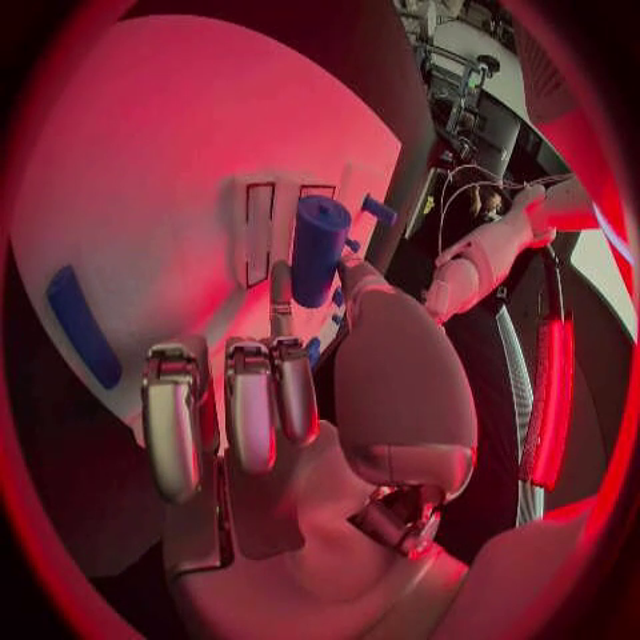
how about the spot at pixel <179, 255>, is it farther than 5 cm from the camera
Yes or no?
Yes.

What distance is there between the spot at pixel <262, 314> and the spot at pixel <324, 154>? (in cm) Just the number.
12.4

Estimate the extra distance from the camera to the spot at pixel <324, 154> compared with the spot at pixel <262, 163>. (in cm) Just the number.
3.3

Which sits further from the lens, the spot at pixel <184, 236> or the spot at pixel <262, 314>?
spot at pixel <262, 314>

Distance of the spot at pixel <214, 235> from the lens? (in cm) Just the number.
8.8

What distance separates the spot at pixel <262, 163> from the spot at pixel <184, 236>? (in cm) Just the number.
5.5

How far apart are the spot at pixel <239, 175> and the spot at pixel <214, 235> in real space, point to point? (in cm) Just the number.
3.0

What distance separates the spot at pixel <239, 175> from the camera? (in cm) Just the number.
8.2

